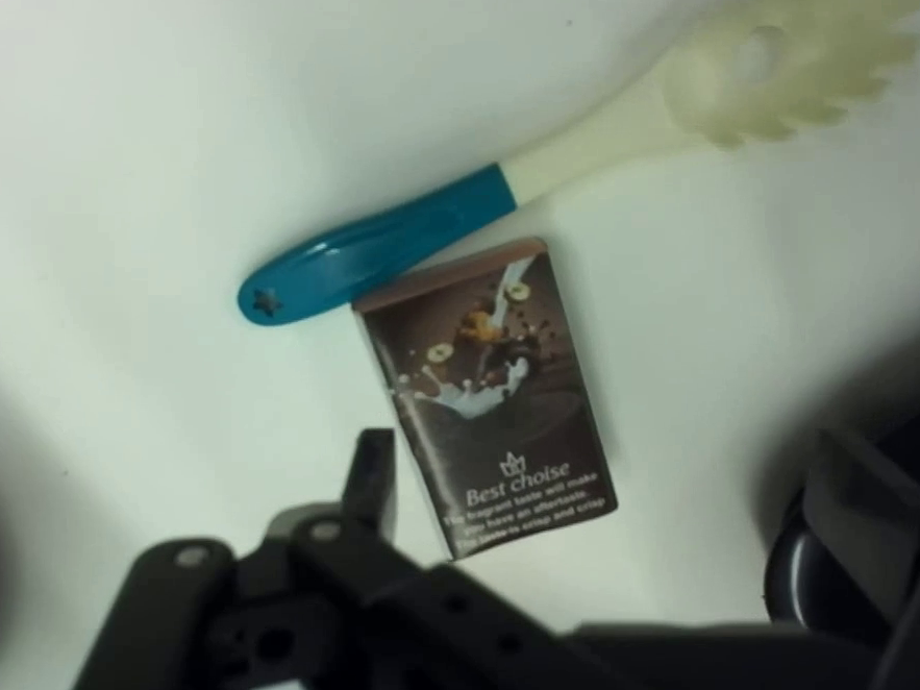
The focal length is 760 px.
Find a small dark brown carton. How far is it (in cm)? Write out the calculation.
Location: (464, 323)
Endpoints: (403, 427), (579, 372)
Size in the image = √((579 − 403)² + (427 − 372)²) = 184 px
Real size ≈ 4.5 cm
Distance from the camera = focal length × real size ÷ size in the image = 760 × 4.5 ÷ 184 = 18.6 cm
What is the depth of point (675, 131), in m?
0.178
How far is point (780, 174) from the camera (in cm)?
19.2
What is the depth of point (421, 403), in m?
0.186
